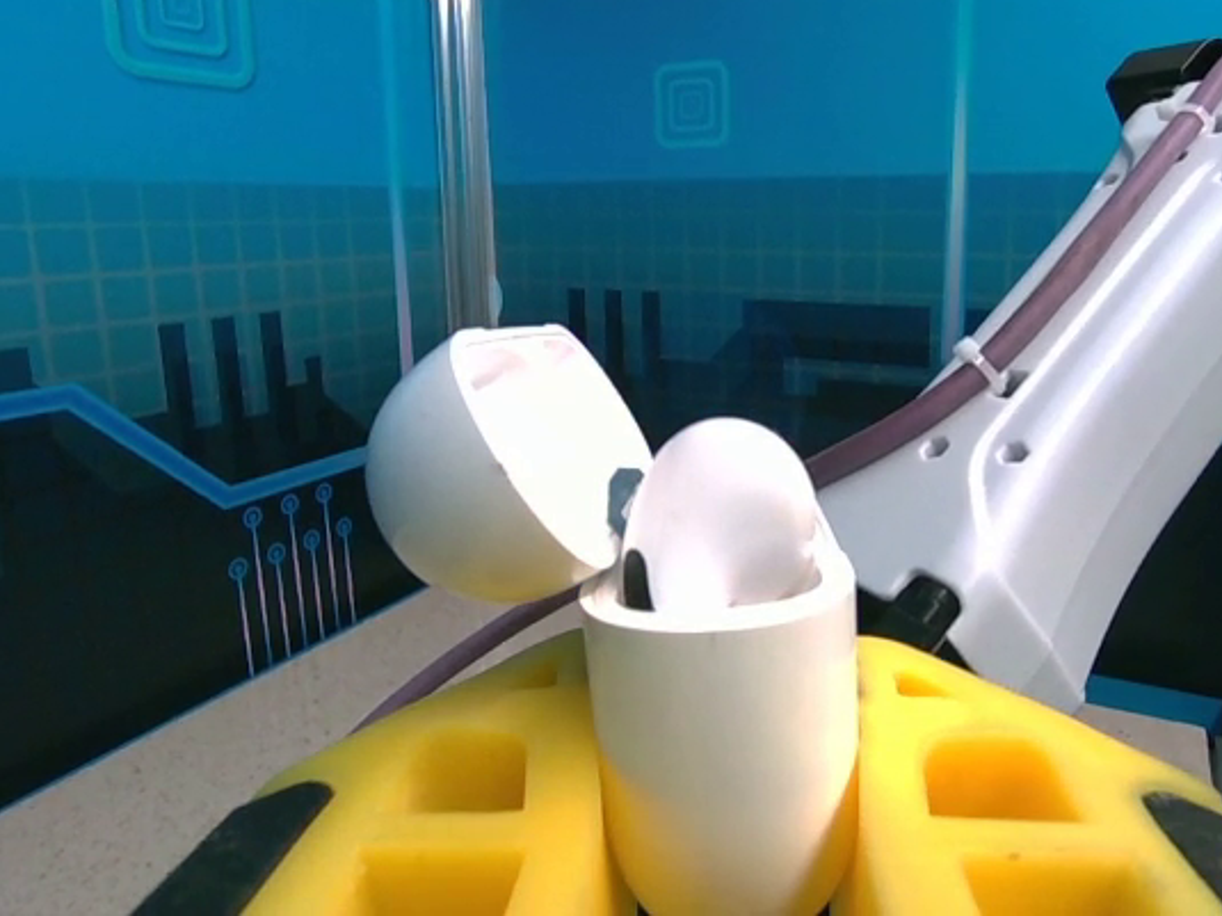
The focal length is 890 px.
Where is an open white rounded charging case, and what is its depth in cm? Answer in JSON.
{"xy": [725, 736], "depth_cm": 6.0}
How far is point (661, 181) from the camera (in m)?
0.842
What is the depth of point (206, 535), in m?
0.712
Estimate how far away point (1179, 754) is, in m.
0.610
